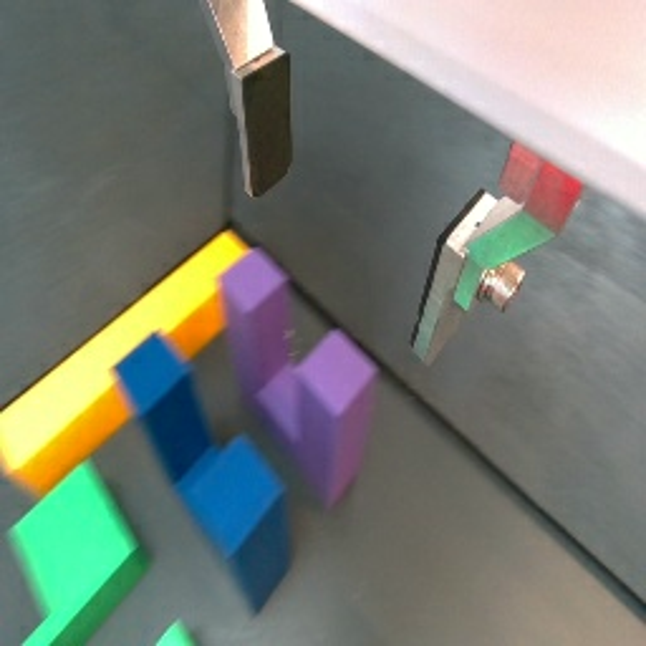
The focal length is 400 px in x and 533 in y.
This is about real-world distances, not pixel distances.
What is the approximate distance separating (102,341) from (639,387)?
1.191 feet

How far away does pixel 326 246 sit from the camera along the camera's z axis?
1.150 ft

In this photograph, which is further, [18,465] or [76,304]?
[76,304]

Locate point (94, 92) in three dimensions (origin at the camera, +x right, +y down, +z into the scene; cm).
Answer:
(-18.7, -14.9, 33.1)

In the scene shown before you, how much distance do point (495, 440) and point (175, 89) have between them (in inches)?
14.16

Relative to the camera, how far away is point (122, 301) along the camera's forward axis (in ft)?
1.13

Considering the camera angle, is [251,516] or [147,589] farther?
[147,589]

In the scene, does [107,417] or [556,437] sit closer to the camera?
[556,437]

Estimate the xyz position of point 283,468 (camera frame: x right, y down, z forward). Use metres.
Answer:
(-0.023, 0.078, 0.288)

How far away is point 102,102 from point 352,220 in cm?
22.7

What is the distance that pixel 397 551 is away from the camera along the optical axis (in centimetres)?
26.1

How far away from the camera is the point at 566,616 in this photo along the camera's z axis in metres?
0.24

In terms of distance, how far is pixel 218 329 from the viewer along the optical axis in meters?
0.34

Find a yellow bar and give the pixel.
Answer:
[114,379]

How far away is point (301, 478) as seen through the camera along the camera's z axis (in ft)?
0.93

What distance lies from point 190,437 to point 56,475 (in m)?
0.12

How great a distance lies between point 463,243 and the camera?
0.370 feet

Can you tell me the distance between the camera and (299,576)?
9.93 inches
